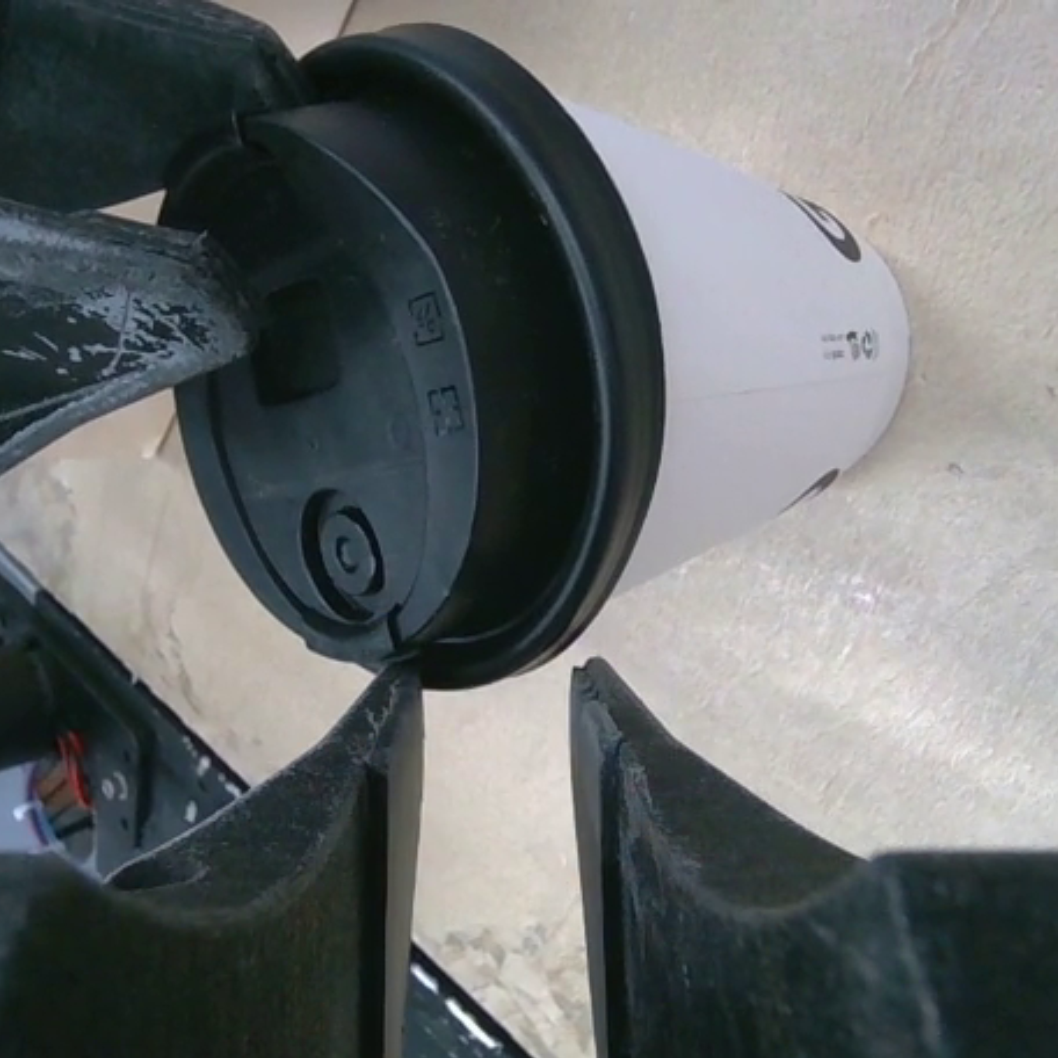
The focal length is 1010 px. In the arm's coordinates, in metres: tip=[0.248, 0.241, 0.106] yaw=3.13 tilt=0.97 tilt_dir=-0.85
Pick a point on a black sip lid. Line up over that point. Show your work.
Black sip lid: at (428, 439)
Going straight down, the gripper lands at: (828, 563)
Offset right in the image ≈ 0.013 m (measured in the arm's xy plane; from this camera angle, the point appears left of the landing spot)
Offset up in the image ≈ 0.038 m
Image right, in the arm's axes = (cos(yaw), sin(yaw)) = (cos(3.13), sin(3.13)) = (-1.000, 0.012)
Image up, in the arm's axes = (-sin(yaw), cos(yaw)) = (-0.012, -1.000)
Move = offset right × image right + offset up × image up = 0.013 × (-1.000, 0.012) + 0.038 × (-0.012, -1.000) = (-0.013, -0.038) m
New position = tip + move = (0.248, 0.241) + (-0.013, -0.038) = (0.235, 0.203) m
Length of the move = √((-0.013)² + (-0.038)²) = 0.040 m
Lined up to begin with (within 0.02 m)? 0.040 ≥ 0.02, so no
